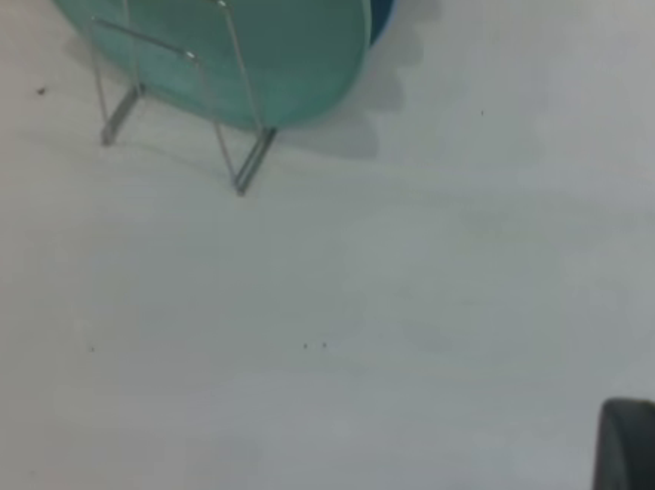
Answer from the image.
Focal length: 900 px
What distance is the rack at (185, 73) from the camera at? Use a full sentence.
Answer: The distance from the camera to the rack at (185, 73) is 20.8 inches.
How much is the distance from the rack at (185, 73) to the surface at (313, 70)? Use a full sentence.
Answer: The surface at (313, 70) lies at a distance from the rack at (185, 73) of about 3.6 inches.
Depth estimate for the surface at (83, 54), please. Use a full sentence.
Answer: Seen from the camera, the surface at (83, 54) lies at a depth of 22.1 inches.
